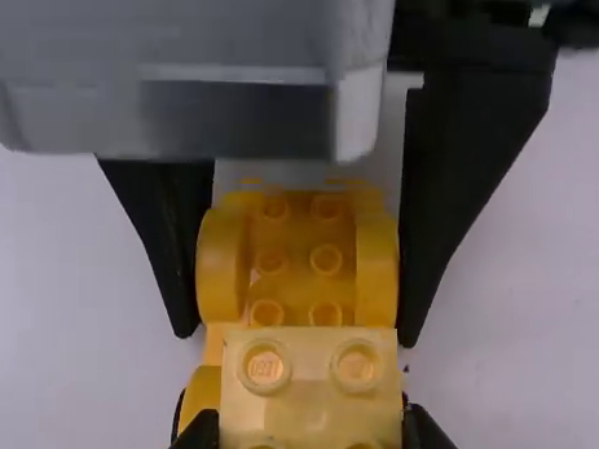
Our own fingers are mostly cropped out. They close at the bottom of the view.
Question: Depth reading at the pale yellow block at <312, 432>, in centimetres? No need to be exact. Return JSON.
Answer: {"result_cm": 9}

